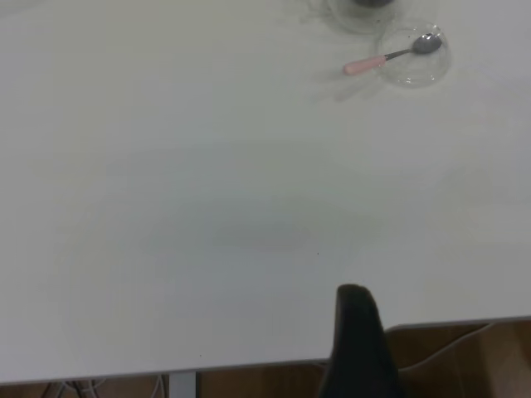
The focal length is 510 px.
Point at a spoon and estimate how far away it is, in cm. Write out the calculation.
Position in the image: (428, 43)
Edge pixels: (343, 71), (439, 39)
Span in the image = √((439 - 343)² + (71 - 39)²) = 101 px
Real span ≈ 12.0 cm
Distance = focal length × real span / span in the image = 510 × 12.0 / 101 = 60.6 cm
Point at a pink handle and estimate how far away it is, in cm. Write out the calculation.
Position in the image: (358, 66)
Edge pixels: (343, 70), (385, 60)
Span in the image = √((385 - 343)² + (70 - 60)²) = 43 px
Real span ≈ 4.9 cm
Distance = focal length × real span / span in the image = 510 × 4.9 / 43 = 58.1 cm
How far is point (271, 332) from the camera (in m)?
0.459
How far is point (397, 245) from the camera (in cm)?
49.1
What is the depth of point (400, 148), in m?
0.536
